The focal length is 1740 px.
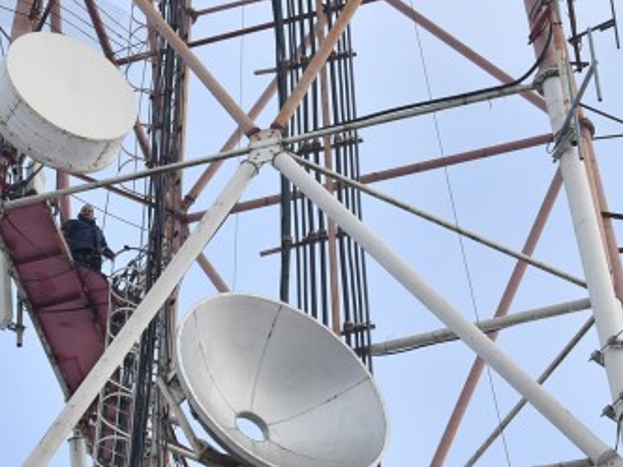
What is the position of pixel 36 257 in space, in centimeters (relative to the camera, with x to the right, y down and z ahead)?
(-356, 32, 2239)

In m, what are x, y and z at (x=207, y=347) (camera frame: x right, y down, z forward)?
(-1.06, 1.16, 17.60)

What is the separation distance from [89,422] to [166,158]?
166 inches

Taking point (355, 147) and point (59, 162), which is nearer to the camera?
point (59, 162)

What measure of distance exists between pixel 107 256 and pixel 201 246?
4.72m

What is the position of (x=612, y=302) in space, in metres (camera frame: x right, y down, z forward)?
(3.00, 0.69, 17.44)

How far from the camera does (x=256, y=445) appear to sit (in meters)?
17.2

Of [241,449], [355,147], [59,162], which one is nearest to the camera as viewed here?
[241,449]

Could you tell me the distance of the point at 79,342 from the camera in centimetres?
2353

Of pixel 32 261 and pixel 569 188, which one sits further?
pixel 32 261

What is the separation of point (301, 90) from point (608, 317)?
4.82 meters

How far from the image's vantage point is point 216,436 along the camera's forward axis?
16.8 m

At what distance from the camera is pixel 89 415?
23173 millimetres

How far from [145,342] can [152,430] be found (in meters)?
1.85

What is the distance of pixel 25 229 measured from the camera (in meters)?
21.8

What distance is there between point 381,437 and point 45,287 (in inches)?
270

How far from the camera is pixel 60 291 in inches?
903

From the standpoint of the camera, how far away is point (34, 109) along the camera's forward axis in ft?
66.4

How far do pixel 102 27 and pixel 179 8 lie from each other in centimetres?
220

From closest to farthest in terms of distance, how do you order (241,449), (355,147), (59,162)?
(241,449) < (59,162) < (355,147)

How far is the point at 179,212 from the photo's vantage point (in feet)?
81.3

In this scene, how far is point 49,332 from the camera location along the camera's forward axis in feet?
76.9

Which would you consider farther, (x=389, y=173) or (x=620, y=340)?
(x=389, y=173)
